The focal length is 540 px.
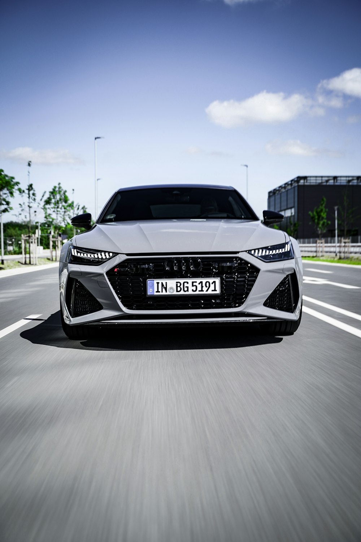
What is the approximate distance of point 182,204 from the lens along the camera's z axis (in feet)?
21.3

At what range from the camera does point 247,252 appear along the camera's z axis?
4.40 metres

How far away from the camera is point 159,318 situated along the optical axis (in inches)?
169

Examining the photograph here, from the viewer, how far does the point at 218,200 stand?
650cm

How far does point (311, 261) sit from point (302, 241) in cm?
5304

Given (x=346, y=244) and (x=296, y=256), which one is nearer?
(x=296, y=256)

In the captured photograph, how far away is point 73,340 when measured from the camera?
16.8ft

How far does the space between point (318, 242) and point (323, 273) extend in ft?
64.8

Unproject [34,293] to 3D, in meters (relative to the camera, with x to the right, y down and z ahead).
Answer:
(-2.87, 0.44, 10.68)

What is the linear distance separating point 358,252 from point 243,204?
102 ft

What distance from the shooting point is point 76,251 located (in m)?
4.60

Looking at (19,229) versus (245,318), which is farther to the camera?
(19,229)

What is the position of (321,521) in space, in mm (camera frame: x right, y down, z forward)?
(454, 805, 1740)

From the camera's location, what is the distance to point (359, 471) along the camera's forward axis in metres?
2.13

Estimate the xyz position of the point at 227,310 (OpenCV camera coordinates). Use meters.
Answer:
(0.38, 0.31, 4.33)

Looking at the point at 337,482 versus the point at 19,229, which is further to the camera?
the point at 19,229

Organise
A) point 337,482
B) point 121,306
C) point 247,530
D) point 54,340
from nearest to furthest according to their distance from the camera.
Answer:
1. point 247,530
2. point 337,482
3. point 121,306
4. point 54,340

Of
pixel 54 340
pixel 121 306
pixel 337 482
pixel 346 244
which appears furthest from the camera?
pixel 346 244

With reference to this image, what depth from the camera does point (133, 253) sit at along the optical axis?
433 cm

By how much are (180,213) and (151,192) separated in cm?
48

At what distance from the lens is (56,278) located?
52.3 ft

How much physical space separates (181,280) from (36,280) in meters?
11.5

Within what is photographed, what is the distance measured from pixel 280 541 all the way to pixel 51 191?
4363 cm
